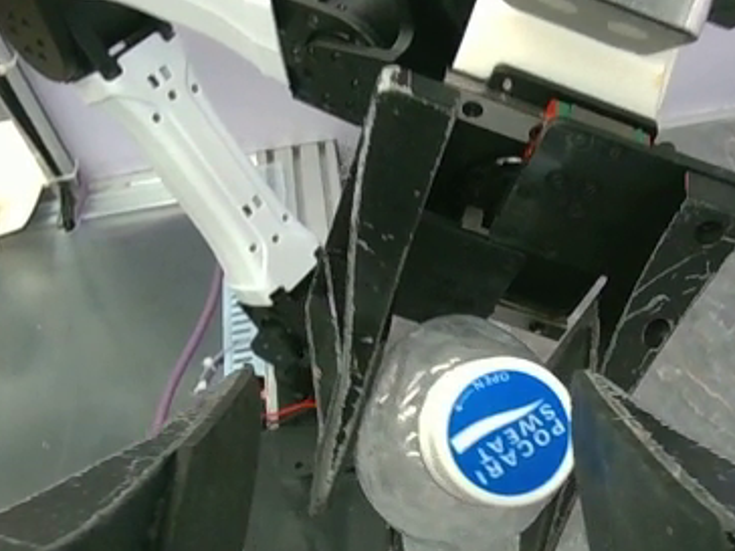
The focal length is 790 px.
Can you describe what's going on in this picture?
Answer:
A close-up view from a robot shows black, scuffed gripper parts around a capped plastic drink bottle, with white and black robot arm parts and a grey surface behind.
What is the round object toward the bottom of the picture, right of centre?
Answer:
It is a clear plastic bottle with a Pocari Sweat cap, seen from above.
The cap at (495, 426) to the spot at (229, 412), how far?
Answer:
5.5 cm
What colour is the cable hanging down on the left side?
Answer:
Purple.
